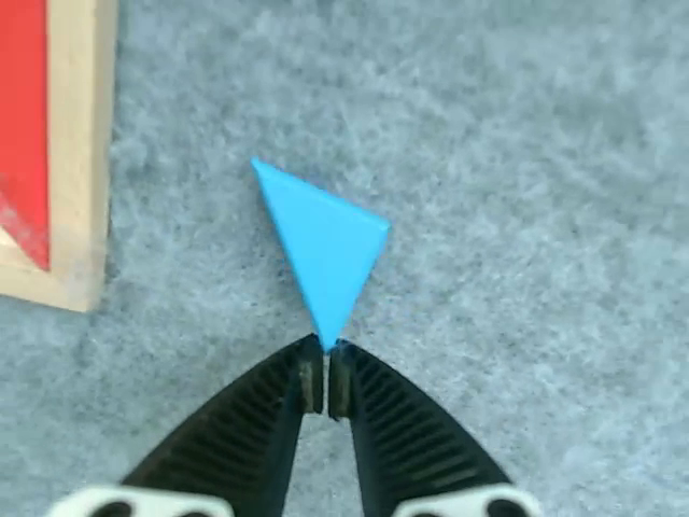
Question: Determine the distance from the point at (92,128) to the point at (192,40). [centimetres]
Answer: Around 2.8 centimetres.

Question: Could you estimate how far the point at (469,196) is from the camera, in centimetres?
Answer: The depth is 11.5 centimetres.

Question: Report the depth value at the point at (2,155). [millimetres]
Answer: Roughly 105 millimetres from the viewpoint.

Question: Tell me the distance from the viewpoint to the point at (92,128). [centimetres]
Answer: Close to 10.3 centimetres.

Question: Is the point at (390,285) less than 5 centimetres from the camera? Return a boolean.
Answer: False

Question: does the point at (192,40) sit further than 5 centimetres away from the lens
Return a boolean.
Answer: True

